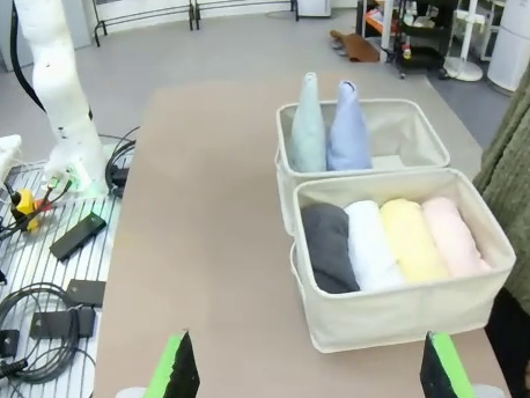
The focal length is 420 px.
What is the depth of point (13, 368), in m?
0.652
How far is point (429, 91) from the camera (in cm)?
288.6
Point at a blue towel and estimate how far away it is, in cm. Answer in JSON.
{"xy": [306, 153], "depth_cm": 73.1}
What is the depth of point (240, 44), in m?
3.476
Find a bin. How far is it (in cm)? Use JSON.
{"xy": [362, 318], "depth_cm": 52.6}
